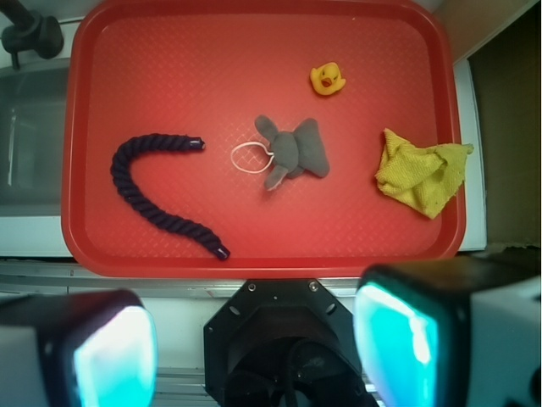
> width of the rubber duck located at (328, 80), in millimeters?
33 millimeters
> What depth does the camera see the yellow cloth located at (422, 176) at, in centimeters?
27.5 centimeters
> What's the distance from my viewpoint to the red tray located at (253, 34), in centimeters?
29.3 centimeters
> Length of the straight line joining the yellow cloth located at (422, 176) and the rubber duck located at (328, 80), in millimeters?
137 millimeters
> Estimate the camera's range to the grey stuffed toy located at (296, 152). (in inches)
10.7 inches
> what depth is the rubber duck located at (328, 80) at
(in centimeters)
28.6 centimeters
